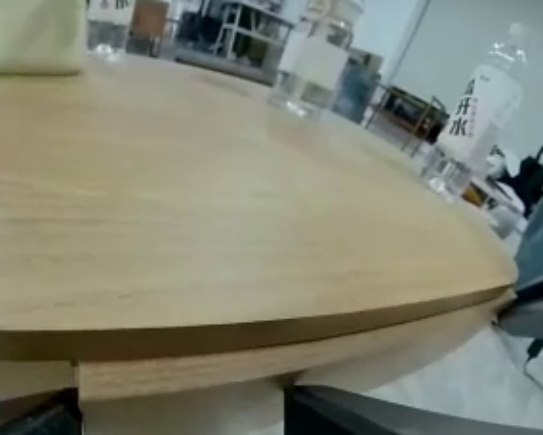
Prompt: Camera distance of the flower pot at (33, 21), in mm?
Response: 150

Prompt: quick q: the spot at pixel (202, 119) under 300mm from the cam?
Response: yes

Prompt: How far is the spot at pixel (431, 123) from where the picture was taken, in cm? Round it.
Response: 289

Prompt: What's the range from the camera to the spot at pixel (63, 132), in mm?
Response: 112

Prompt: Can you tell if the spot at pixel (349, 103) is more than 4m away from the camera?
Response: no

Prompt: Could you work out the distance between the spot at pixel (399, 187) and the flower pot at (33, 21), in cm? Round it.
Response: 33

